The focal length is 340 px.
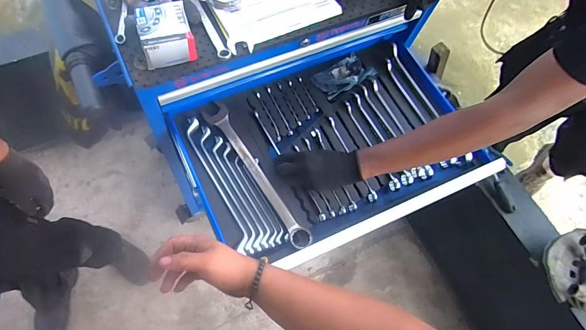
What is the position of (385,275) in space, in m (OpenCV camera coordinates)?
(0.384, 0.469, 1.484)

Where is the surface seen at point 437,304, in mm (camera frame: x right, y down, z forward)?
(576, 566, 1442)

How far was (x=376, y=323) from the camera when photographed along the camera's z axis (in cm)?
40.1

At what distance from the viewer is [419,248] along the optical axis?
1490mm

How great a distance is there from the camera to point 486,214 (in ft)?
4.03

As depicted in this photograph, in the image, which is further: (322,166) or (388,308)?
(322,166)

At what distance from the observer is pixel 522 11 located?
2394 millimetres

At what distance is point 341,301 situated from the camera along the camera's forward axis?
413 millimetres

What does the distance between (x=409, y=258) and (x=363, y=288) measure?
226 mm

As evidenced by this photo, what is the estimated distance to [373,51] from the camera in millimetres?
882

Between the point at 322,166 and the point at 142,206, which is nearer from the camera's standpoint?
the point at 322,166

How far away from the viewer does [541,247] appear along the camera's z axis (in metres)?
1.05

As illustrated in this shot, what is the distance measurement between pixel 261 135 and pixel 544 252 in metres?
0.86

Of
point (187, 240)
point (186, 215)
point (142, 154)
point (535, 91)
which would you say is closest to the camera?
point (187, 240)

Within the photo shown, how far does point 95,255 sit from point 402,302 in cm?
119.0

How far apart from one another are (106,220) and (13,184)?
855 mm

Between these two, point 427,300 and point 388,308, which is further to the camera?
point 427,300

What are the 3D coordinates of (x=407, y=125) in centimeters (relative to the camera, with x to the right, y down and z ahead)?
(25.1, -8.6, 80.7)

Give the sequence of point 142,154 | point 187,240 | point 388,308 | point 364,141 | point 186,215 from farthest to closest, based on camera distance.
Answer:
point 142,154 → point 186,215 → point 364,141 → point 187,240 → point 388,308

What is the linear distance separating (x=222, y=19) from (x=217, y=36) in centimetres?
4.1

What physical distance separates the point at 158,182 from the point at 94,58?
91.8 centimetres

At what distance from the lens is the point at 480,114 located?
1.881 ft

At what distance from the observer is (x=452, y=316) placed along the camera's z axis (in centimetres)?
145.5
